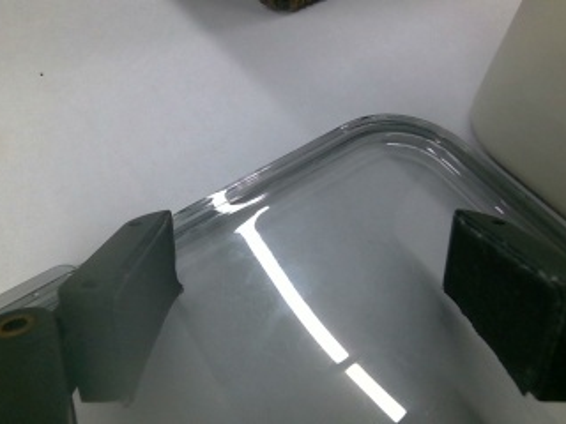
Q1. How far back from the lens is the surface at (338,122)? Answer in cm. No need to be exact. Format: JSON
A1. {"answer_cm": 14}

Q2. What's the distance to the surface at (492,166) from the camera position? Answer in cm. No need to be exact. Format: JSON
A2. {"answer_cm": 13}

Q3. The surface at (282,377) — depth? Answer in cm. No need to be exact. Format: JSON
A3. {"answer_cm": 10}

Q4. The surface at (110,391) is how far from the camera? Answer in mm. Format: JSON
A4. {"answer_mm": 61}

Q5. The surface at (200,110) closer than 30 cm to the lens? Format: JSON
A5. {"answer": true}

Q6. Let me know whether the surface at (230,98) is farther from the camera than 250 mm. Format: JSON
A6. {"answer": false}

